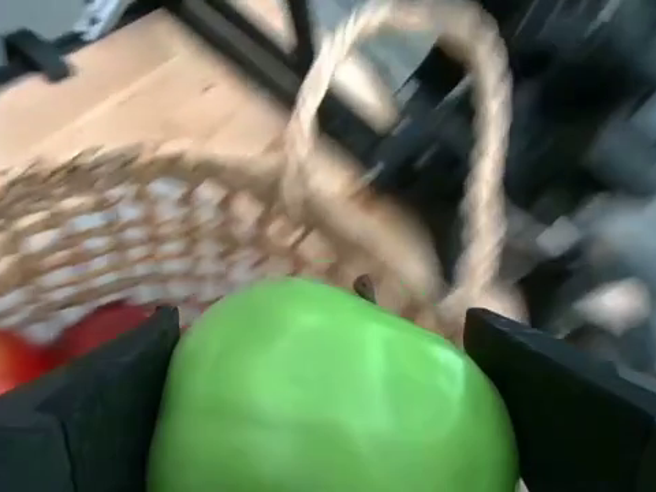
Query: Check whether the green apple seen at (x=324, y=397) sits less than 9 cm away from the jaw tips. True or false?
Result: true
